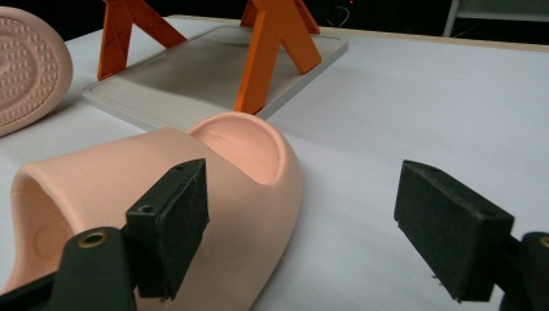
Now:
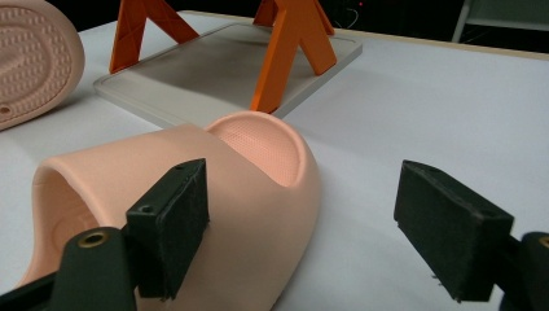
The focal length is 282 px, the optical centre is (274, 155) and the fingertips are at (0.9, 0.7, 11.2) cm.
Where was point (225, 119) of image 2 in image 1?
[209, 121]
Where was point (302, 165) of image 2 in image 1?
[281, 163]
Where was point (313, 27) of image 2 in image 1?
[295, 27]
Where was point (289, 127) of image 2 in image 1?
[270, 126]
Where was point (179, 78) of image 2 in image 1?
[166, 82]
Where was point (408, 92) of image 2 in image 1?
[394, 88]
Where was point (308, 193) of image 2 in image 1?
[288, 190]
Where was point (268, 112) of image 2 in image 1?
[252, 112]
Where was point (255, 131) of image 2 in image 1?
[238, 132]
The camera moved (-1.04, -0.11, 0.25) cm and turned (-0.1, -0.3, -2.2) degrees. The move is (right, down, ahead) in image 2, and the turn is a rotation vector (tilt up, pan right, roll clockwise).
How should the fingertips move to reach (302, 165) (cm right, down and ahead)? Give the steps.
Match in image 1: (281, 163)
Lens distortion: small
With the camera's turn undone = (281, 163) rotated by (0.1, 0.3, 2.2) degrees = (282, 163)
Shift in x = 282 − 302 = -20 px
Pixels from centre = 282 − 274 = 8 px
Depth = (focal length × move right − pixels from centre × move ahead) / shift = (282 × (-1.04) − 8 × 0.25) / (-20) = (-293.28 − 2) / (-20) = -295.28 / (-20) = 14.8 cm
Right of the camera = (x − centre x) × depth / focal length = (302 − 274) × 14.8 / 282 = 1.5 cm
Down from the camera = (y − centre y) × depth / focal length = (165 − 155) × 14.8 / 282 = 0.5 cm
Offset = (right, down, depth) − fingertips = (1.5, 0.5, 14.8) − (0.9, 0.7, 11.2) = (0.6, -0.2, 3.6) cm
Between the fingers? no
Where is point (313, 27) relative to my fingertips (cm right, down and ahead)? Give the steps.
Match in image 1: (295, 27)
Lens distortion: small
With the camera's turn undone = (295, 27) rotated by (0.1, 0.3, 2.2) degrees = (301, 27)
Shift in x = 301 − 313 = -12 px
Pixels from centre = 301 − 274 = 27 px
Depth = (focal length × move right − pixels from centre × move ahead) / shift = (282 × (-1.04) − 27 × 0.25) / (-12) = (-293.28 − 6.75) / (-12) = -300.03 / (-12) = 25.0 cm
Right of the camera = (x − centre x) × depth / focal length = (313 − 274) × 25.0 / 282 = 3.5 cm
Down from the camera = (y − centre y) × depth / focal length = (27 − 155) × 25.0 / 282 = -11.3 cm
Offset = (right, down, depth) − fingertips = (3.5, -11.3, 25.0) − (0.9, 0.7, 11.2) = (2.6, -12.0, 13.8) cm
Between the fingers? no
